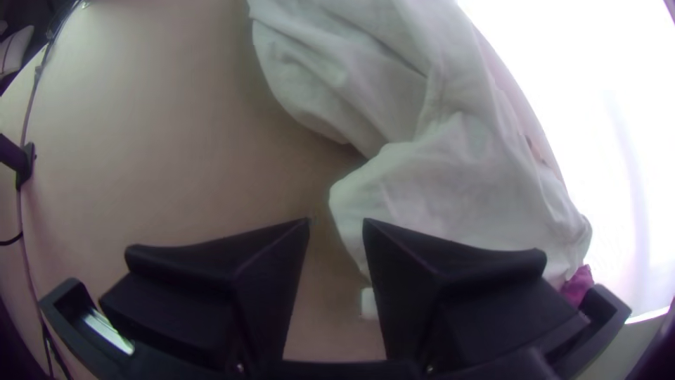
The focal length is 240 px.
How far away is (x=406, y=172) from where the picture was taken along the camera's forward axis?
122 millimetres

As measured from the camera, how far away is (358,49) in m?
0.147

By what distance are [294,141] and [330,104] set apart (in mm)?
45

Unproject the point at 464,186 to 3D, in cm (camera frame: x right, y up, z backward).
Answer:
(7.6, -1.5, -13.1)

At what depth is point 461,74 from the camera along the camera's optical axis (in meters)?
0.128

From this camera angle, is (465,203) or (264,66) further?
(264,66)

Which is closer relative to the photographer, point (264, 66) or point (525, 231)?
point (525, 231)

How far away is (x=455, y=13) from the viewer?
135 mm

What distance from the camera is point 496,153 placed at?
0.433 feet

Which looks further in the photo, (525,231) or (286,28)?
(286,28)

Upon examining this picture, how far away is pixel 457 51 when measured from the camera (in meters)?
0.128

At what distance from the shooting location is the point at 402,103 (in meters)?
0.151

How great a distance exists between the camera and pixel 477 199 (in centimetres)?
12.9

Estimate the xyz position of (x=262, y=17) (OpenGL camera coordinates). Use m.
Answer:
(-0.065, 0.123, -0.173)

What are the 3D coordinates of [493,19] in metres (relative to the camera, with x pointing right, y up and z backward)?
(0.434, 0.396, -0.482)

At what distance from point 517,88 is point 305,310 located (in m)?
0.444

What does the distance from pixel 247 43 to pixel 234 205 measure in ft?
0.511

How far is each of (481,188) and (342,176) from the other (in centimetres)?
10.1

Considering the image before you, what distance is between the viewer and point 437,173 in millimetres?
130

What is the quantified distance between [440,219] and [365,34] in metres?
0.133

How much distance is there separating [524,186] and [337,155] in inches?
5.72
